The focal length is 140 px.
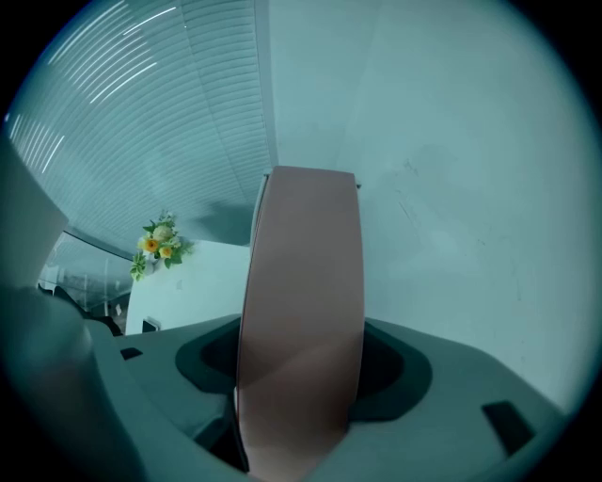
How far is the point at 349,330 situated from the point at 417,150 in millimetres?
402

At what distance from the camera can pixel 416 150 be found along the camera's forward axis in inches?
9.55

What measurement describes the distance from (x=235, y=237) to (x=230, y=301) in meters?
0.716

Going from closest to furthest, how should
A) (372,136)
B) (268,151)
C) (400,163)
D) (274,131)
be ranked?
(400,163), (372,136), (274,131), (268,151)

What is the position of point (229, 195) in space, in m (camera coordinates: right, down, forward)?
(-0.336, -0.221, 0.602)

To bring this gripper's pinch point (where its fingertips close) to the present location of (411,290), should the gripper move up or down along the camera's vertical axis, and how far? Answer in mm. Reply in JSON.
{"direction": "down", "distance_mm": 105}

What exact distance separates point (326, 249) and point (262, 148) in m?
0.538

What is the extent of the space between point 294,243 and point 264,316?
0.041 meters

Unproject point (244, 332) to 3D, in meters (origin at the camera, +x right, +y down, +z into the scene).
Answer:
(-0.028, 0.044, 0.060)

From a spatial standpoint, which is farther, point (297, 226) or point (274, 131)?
point (274, 131)

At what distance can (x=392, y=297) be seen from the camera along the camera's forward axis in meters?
0.482

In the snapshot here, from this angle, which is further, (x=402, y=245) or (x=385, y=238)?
(x=385, y=238)

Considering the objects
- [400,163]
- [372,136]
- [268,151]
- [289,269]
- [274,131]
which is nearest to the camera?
[289,269]

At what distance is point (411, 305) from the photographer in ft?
1.284

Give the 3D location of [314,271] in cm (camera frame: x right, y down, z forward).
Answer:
(0.7, 1.6, 7.4)

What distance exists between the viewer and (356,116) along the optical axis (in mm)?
351

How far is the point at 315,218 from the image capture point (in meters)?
0.083

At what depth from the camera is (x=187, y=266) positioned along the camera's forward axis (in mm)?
369

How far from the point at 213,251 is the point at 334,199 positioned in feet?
1.386

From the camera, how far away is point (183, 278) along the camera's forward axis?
1.171 feet

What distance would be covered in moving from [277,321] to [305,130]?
544 mm

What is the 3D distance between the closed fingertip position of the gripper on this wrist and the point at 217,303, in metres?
0.345

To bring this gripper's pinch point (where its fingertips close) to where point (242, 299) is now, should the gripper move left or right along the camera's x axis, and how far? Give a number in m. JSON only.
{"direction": "left", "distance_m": 0.151}

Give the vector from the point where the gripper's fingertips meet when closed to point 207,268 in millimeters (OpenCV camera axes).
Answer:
(-271, 25, 266)

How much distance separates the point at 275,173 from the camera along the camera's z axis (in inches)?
3.55

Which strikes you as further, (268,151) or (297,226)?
(268,151)

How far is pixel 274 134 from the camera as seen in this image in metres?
0.404
